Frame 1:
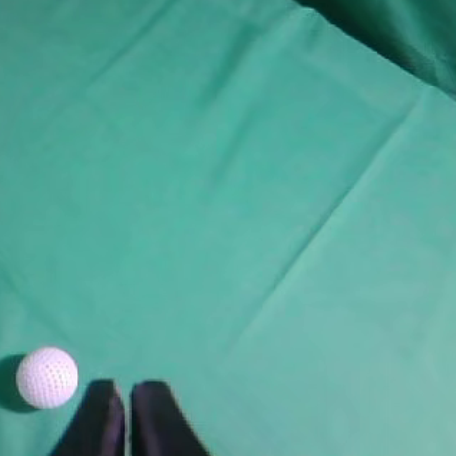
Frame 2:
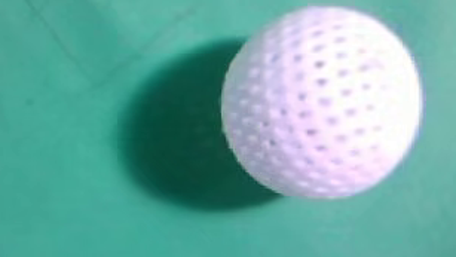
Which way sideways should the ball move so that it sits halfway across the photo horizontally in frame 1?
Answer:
Right
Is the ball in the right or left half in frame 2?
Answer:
Right
